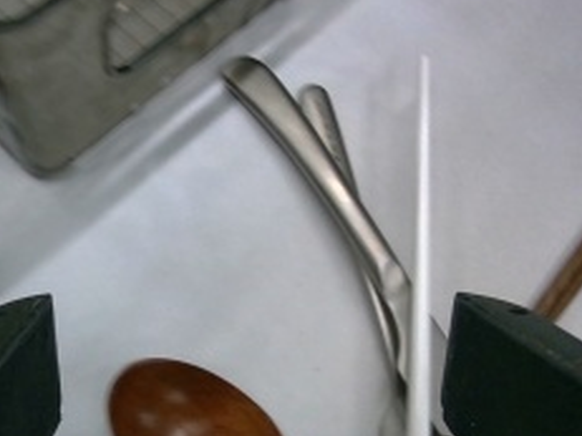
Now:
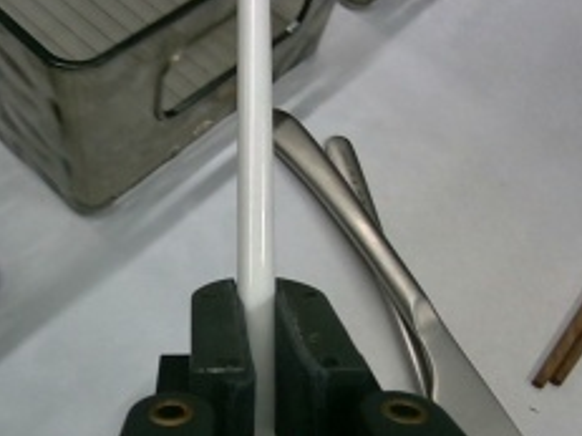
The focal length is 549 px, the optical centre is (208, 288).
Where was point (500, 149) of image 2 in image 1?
[489, 96]
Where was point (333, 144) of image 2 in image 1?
[308, 94]
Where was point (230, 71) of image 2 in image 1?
[187, 19]
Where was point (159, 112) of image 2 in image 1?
[110, 68]
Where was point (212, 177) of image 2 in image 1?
[177, 134]
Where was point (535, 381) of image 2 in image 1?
hidden
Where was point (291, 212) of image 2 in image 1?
[260, 171]
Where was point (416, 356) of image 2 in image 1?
[386, 321]
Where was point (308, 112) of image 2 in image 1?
[283, 58]
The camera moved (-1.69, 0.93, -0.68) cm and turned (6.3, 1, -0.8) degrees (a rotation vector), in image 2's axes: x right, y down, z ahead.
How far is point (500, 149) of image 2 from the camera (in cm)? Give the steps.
Match in image 1: (489, 96)
Lens distortion: small
Corrected for the turn = (489, 96) rotated by (-6.3, -1, 0.8) degrees = (471, 166)
Disparity in x = 471 − 500 = -29 px
Pixels from centre = 471 − 208 = 263 px
Depth = (focal length × move right − pixels from centre × move ahead) ÷ disparity = (549 × (-1.69) − 263 × (-0.68)) ÷ (-29) = (-927.81 − (-178.84)) ÷ (-29) = -748.97 ÷ (-29) = 25.8 cm
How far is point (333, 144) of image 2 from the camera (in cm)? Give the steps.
Match in image 1: (308, 94)
Lens distortion: small
Corrected for the turn = (308, 94) rotated by (-6.3, -1, 0.8) degrees = (297, 161)
Disparity in x = 297 − 333 = -36 px
Pixels from centre = 297 − 208 = 89 px
Depth = (focal length × move right − pixels from centre × move ahead) ÷ disparity = (549 × (-1.69) − 89 × (-0.68)) ÷ (-36) = (-927.81 − (-60.52)) ÷ (-36) = -867.29 ÷ (-36) = 24.1 cm
